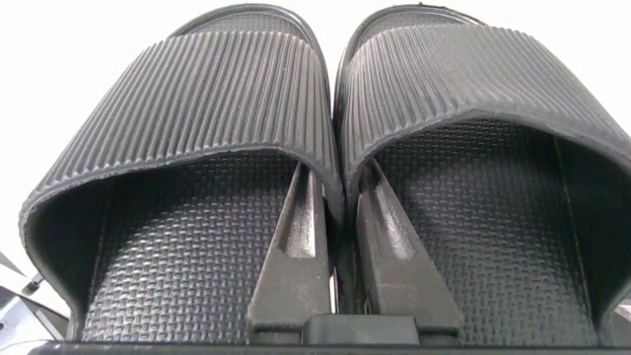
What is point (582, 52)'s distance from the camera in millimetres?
355

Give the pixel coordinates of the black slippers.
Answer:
[227, 108]

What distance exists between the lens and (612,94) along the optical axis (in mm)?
335

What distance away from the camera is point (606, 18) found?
1.194 feet

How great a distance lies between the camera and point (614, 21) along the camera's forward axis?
1.186ft

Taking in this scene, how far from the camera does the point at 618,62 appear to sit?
13.63 inches
